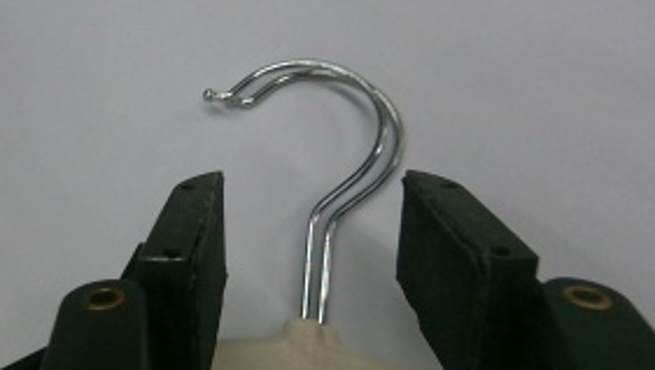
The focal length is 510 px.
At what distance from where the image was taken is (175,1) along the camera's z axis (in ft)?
0.570

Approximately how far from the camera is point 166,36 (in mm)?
165

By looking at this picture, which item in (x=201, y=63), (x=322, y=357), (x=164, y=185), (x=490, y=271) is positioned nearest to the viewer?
(x=490, y=271)

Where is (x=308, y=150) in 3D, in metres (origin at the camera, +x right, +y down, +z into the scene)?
(-0.006, -0.010, 0.143)

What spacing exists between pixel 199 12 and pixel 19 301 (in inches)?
4.25

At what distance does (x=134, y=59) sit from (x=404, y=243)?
0.113 meters

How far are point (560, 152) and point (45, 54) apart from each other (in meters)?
0.163

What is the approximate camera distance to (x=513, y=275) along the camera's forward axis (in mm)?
71

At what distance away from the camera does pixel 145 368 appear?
53 mm

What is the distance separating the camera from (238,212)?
133 millimetres

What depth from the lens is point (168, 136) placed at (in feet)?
0.477

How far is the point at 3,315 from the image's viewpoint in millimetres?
119

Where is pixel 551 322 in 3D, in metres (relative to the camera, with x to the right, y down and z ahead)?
(0.027, 0.017, 0.065)

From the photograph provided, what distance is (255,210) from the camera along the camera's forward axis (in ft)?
0.437

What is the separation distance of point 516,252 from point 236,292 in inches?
2.81

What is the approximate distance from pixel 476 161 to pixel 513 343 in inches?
2.90

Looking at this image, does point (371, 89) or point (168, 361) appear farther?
point (371, 89)

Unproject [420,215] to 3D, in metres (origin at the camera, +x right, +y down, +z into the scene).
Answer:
(0.016, 0.005, 0.090)

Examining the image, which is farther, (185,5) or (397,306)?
(185,5)

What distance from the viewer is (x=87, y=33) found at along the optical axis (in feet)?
0.547

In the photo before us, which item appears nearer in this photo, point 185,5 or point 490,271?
point 490,271

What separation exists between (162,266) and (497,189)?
95mm

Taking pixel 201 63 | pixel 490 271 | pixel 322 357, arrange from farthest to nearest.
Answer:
pixel 201 63, pixel 322 357, pixel 490 271
